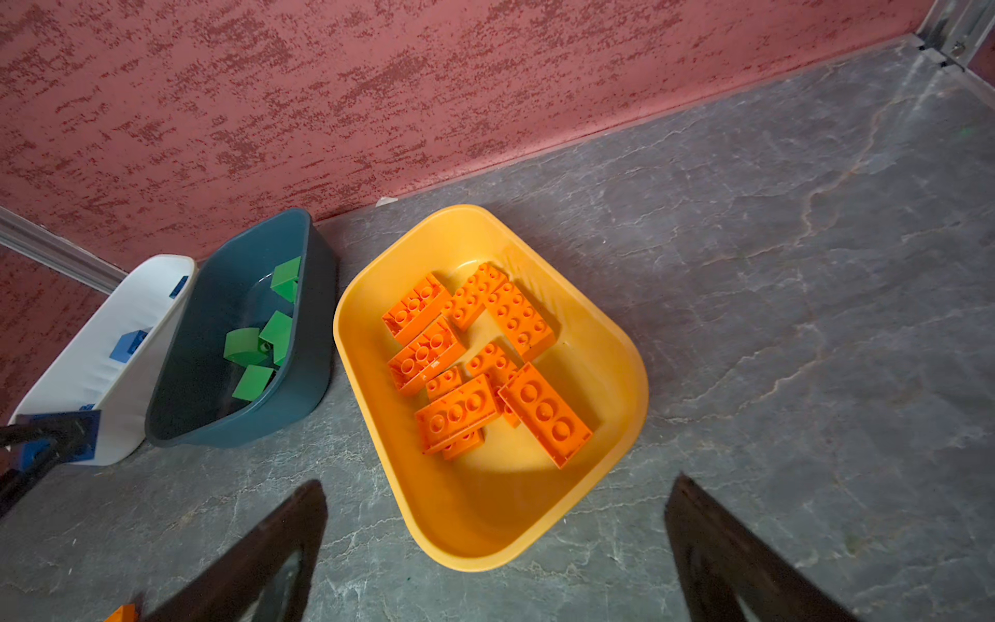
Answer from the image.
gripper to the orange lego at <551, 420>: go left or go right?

right

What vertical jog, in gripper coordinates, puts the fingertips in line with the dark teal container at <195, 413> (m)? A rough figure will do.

0.17 meters down

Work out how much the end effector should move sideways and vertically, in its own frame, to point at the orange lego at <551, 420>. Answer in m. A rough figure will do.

0.04 meters right; 0.09 meters down

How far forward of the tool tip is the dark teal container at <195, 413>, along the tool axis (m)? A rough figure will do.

approx. 0.21 meters

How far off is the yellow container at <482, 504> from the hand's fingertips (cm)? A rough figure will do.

approx. 17 centimeters

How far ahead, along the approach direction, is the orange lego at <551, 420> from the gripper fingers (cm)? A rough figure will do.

approx. 12 centimeters

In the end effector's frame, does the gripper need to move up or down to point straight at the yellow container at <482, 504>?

down

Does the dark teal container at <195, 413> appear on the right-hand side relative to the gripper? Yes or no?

no

